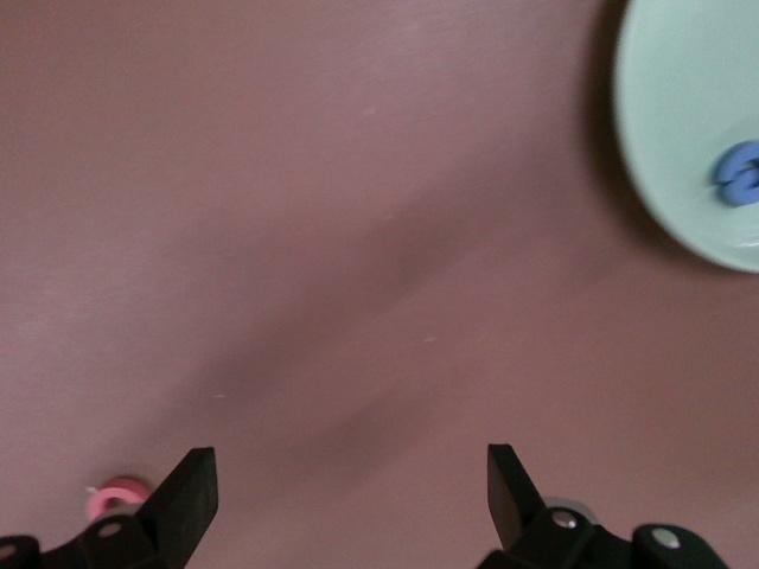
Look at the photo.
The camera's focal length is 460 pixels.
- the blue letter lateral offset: 196 mm to the right.
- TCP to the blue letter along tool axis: 82 mm.
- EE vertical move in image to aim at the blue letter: Up.
